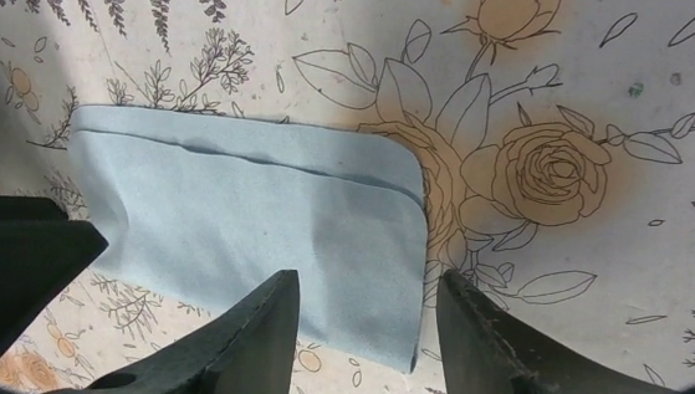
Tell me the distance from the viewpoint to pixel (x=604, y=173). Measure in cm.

12.0 centimeters

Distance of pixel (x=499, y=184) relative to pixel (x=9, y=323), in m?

0.157 meters

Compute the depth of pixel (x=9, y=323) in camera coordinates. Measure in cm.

17.3 centimeters

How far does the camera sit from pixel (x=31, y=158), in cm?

22.2 centimeters

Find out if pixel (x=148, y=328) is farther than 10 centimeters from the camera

Yes

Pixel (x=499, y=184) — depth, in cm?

13.3 centimeters

